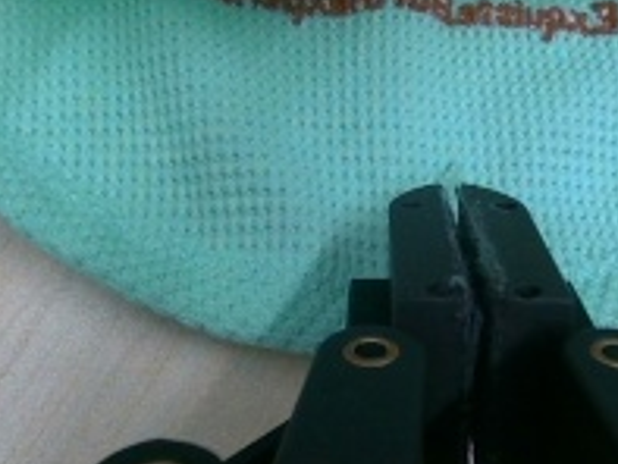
Q1. Point (58, 51) is how far from the camera? Use a full sentence.
A1. Measured from the camera, point (58, 51) is 10.5 centimetres away.

Q2. Now find how far point (42, 318) is from point (421, 111). Use a full sentence.
A2. The straight-line distance between point (421, 111) and point (42, 318) is 6.8 centimetres.

Q3. What depth would a depth sensor at the camera report for point (42, 318)? Use a full sentence.
A3. Looking through the camera, point (42, 318) is about 11.4 centimetres away.

Q4. how far is it point (58, 51) to point (224, 446)
Use a full sentence.
A4. The real-world distance between point (58, 51) and point (224, 446) is approximately 6.5 centimetres.

Q5. Please report the distance between the lens and point (67, 211). Use a full sentence.
A5. In camera coordinates, point (67, 211) has a depth of 9.9 centimetres.

